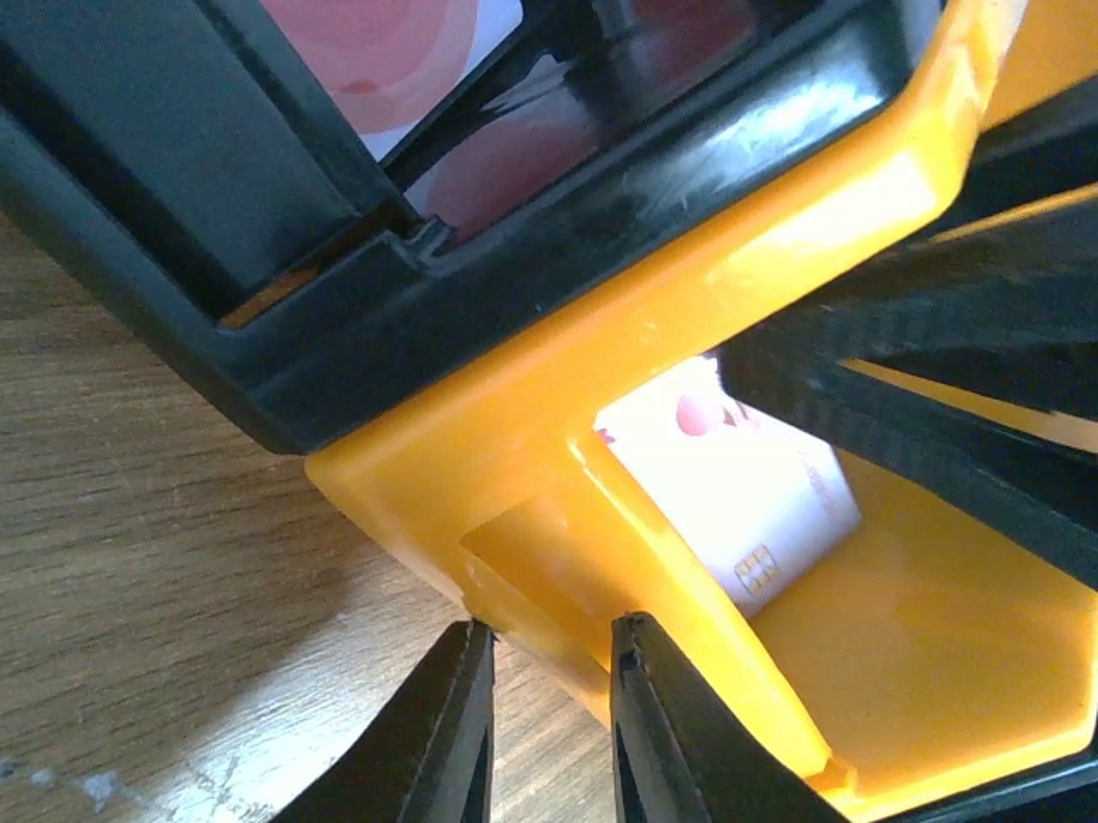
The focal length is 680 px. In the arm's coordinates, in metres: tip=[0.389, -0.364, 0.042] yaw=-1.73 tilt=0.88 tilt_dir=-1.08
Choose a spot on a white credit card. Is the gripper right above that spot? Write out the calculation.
White credit card: pixel (757, 496)
Spot straight below the gripper: (551, 659)
Error right in the image ≈ 0.059 m
Error up in the image ≈ 0.020 m
Image right, in the arm's axes = (cos(yaw), sin(yaw)) = (cos(-1.73), sin(-1.73)) = (-0.159, -0.987)
Image up, in the arm's axes = (-sin(yaw), cos(yaw)) = (0.987, -0.159)
Move = error right * image right + error up * image up = 0.059 * (-0.159, -0.987) + 0.020 * (0.987, -0.159) = (0.010, -0.061) m
New position = tip + move = (0.389, -0.364) + (0.010, -0.061) = (0.399, -0.425) m
Distance to move = sqrt(0.010^2 + (-0.061)^2) = 0.062 m
Lined up (within 0.02 m)? 0.062 >= 0.02, so no
